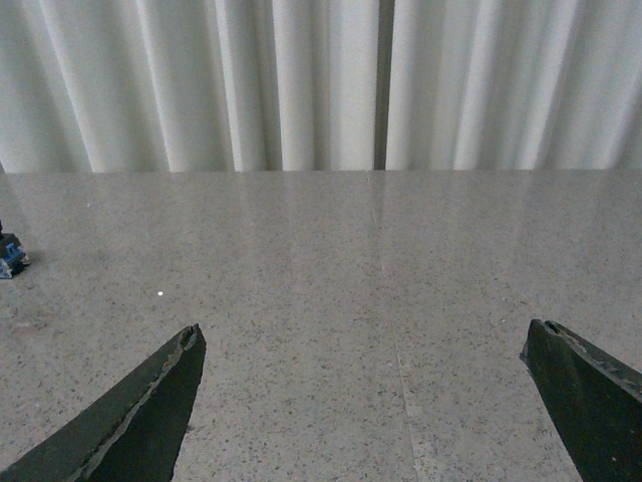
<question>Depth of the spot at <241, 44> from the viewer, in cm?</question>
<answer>Somewhere near 61.1 cm.</answer>
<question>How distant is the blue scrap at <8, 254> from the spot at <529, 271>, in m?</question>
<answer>approx 0.537 m</answer>
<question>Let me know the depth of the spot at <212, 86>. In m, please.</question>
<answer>Looks like 0.680 m.</answer>
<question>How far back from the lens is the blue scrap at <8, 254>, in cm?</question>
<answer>I'd estimate 40.5 cm.</answer>
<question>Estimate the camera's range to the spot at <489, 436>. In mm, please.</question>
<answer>255 mm from the camera.</answer>
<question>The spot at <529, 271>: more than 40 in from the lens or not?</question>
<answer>no</answer>
